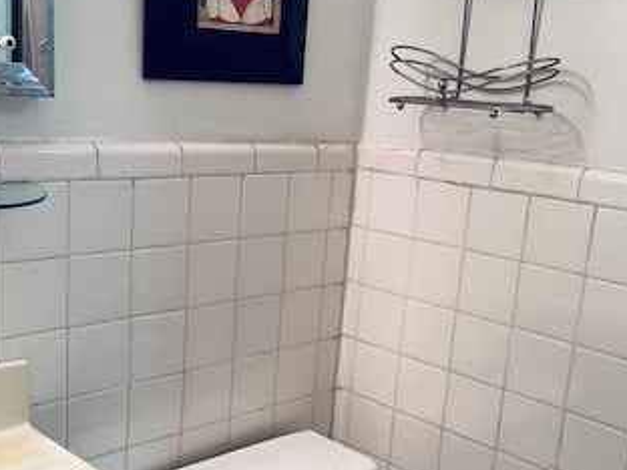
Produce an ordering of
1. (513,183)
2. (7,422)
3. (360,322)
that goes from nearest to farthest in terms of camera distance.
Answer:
(7,422), (513,183), (360,322)

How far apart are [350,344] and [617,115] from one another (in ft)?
2.21

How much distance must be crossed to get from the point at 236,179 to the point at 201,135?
10cm

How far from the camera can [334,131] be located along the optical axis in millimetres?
1673

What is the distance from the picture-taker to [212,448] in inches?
61.9

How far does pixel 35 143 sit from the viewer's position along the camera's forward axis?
4.11 feet

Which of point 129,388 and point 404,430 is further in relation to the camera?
point 404,430

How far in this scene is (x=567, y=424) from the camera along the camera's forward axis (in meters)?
1.44

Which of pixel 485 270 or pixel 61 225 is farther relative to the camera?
pixel 485 270

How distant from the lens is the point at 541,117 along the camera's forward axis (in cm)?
145

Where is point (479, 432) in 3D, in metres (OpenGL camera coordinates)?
(0.29, -0.35, -1.56)

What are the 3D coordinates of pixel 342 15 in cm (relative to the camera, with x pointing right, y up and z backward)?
(5, 39, -164)

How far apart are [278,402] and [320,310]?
0.19m

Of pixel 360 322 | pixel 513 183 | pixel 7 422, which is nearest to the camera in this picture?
pixel 7 422

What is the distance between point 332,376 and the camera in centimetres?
178

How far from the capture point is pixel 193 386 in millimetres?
1518

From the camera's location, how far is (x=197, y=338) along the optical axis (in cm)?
150

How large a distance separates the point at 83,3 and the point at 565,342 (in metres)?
0.89

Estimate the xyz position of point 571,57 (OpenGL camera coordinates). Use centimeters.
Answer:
(39, 27, -141)

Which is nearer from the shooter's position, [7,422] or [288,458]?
[7,422]

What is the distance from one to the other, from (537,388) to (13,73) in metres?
0.94

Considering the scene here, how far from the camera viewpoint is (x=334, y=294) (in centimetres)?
174

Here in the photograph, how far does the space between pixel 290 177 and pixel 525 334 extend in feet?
1.58
